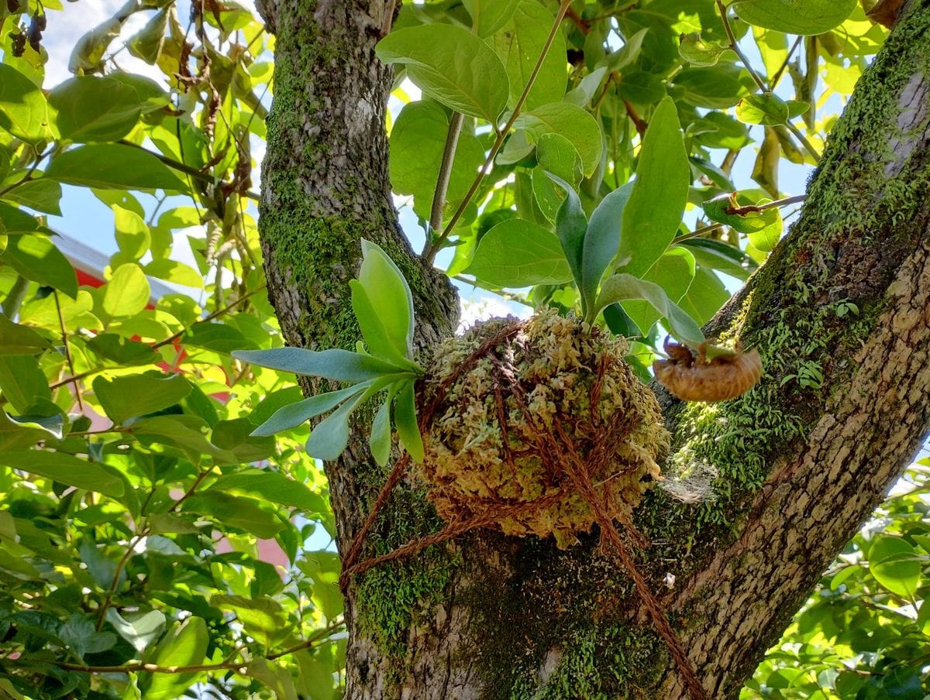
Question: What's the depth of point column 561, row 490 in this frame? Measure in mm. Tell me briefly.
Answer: 665 millimetres from the camera.

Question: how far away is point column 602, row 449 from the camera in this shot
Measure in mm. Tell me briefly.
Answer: Roughly 665 millimetres from the viewpoint.

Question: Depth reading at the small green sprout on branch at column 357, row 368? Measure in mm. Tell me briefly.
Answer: 643 millimetres or so.

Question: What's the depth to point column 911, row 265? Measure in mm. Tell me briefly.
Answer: That's 677 millimetres.

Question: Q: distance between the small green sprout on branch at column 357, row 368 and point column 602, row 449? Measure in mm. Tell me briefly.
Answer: Around 165 millimetres, point to point.

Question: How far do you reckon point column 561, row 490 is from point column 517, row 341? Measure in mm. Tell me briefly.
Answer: Around 102 millimetres.

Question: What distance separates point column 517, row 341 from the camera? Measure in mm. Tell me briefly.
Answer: Roughly 687 millimetres from the viewpoint.

